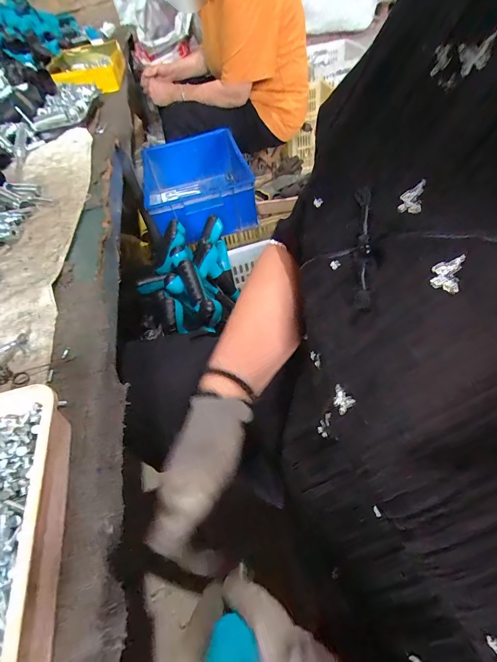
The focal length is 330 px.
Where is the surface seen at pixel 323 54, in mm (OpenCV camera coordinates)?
(496, -1824, 2206)

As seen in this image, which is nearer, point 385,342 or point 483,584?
point 483,584

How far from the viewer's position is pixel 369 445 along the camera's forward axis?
0.199m

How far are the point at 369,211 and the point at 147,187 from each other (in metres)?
1.049

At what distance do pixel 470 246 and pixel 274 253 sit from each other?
0.234 metres

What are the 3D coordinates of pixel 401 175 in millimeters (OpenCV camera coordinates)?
(93, -95, 204)

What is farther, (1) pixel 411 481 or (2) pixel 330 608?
(2) pixel 330 608

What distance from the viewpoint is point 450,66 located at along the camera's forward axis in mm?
182

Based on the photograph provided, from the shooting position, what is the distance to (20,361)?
0.332m

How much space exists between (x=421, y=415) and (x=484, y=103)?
0.541ft

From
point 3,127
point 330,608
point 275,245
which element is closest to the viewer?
point 330,608

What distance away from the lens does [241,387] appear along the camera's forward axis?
0.316 meters

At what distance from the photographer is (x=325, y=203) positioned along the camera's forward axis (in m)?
0.247

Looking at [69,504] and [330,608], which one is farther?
[330,608]

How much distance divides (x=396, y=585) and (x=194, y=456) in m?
0.171

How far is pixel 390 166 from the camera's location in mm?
209

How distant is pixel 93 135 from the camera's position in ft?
2.302

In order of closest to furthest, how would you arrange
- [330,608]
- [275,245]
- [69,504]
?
[69,504]
[330,608]
[275,245]

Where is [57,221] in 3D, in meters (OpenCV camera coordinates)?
(-0.286, -0.164, 0.500)

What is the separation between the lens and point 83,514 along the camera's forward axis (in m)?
0.232

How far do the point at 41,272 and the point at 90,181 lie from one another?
0.213 metres

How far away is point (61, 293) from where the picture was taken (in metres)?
0.388

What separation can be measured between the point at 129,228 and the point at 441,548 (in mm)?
1157
